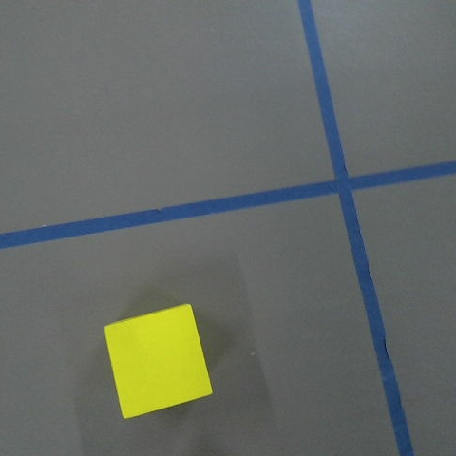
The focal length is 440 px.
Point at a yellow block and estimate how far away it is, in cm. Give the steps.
Position in the image: (158, 361)
Edges: (145, 314), (168, 406)
Span in the image = √((168 − 145)² + (406 − 314)²) = 95 px
Physical span ≈ 5.0 cm
Depth = focal length × physical span / span in the image = 440 × 5.0 / 95 = 23.2 cm
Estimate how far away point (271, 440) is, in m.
0.29
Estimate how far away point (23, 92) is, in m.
0.31
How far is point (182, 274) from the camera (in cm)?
30.2
